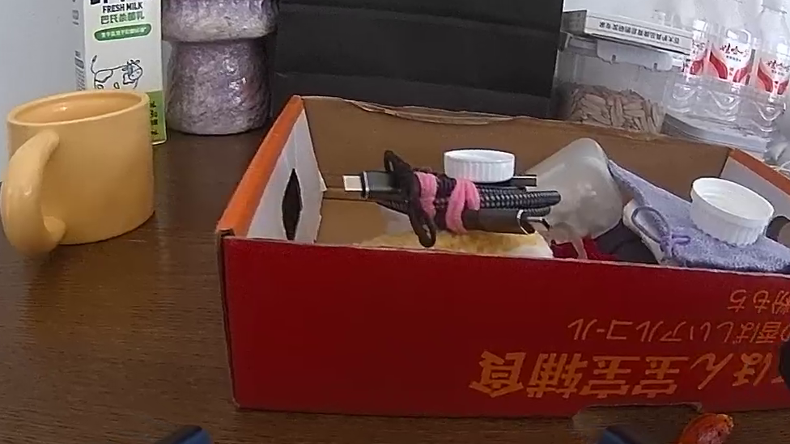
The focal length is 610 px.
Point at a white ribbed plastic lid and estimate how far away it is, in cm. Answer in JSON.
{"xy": [473, 163], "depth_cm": 24.4}
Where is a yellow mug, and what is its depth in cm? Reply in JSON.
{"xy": [78, 178], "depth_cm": 30.4}
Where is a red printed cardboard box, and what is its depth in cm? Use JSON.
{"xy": [329, 323], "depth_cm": 19.7}
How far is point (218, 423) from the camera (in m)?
0.210
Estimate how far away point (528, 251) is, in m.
0.226
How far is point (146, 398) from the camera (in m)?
0.217
